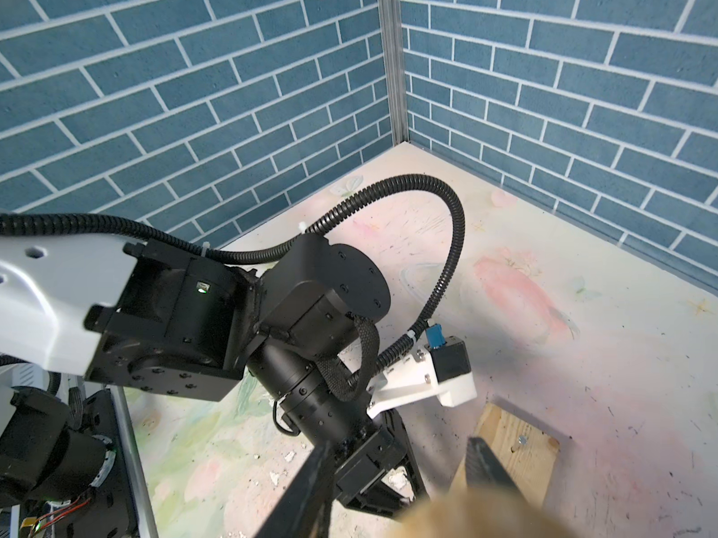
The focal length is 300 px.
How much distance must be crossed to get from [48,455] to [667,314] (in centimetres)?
74.3

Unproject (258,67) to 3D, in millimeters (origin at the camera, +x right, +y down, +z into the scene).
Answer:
(-176, -338, 581)

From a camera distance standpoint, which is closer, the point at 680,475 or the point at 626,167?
the point at 680,475

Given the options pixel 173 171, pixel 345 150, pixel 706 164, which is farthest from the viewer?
pixel 345 150

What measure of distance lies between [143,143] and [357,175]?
1.292 ft

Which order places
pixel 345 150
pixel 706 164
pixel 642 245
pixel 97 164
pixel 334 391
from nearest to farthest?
pixel 334 391, pixel 706 164, pixel 642 245, pixel 97 164, pixel 345 150

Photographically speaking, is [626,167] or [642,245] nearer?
[626,167]

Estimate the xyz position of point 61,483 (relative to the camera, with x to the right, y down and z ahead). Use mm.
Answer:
(-314, 214, 353)

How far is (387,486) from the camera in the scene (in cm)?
24.1

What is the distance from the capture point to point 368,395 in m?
0.243

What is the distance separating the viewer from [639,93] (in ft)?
1.236

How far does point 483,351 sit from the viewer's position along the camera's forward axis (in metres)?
0.400

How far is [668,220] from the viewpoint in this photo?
411 millimetres

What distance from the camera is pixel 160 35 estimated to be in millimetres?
491

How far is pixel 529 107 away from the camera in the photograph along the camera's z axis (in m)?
0.509

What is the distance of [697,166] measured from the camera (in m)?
0.358

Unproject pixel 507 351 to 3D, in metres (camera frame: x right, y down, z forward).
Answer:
(0.206, 0.106, 0.393)

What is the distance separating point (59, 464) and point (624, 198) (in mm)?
808

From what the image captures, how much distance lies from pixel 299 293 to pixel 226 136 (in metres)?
0.531

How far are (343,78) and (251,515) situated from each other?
729 mm

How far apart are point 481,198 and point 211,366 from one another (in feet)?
1.836

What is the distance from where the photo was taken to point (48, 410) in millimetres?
329

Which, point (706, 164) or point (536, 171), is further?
point (536, 171)
